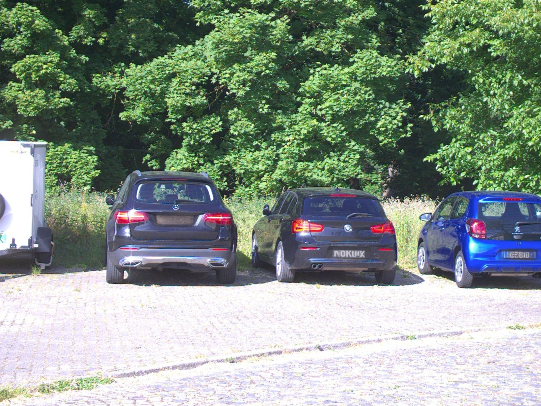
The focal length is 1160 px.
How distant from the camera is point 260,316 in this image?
44.0 feet

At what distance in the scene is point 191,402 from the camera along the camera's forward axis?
8267 mm

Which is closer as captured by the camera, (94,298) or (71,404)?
(71,404)

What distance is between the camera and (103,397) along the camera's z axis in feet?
28.1

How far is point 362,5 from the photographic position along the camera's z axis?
29.7 metres

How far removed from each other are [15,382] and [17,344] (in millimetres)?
2202

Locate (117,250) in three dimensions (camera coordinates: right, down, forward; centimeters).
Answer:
(-261, 80, 1979)

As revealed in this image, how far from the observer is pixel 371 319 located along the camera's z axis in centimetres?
1341

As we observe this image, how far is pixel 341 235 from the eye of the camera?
16.7 m

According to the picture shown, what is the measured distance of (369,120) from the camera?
29.4 meters

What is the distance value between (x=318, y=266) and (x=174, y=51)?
70.0 ft

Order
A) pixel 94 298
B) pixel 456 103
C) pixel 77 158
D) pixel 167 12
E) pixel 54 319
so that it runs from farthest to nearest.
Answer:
pixel 456 103, pixel 167 12, pixel 77 158, pixel 94 298, pixel 54 319

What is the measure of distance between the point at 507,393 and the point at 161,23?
23.7 meters

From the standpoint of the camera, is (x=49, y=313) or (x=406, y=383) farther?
(x=49, y=313)

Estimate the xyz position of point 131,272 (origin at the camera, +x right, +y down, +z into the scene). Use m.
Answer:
(-1.98, 0.97, 16.51)

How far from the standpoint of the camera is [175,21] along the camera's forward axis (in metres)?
34.2

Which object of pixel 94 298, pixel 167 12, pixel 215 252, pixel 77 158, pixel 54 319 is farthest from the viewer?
pixel 167 12

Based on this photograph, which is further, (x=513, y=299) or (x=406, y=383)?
(x=513, y=299)

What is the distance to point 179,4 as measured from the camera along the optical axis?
34.2 metres

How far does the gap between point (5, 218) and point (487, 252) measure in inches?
283

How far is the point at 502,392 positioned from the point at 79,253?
12.9 metres

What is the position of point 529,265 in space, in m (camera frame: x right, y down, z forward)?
(3.82, 0.92, 17.04)

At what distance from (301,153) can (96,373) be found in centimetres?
2034
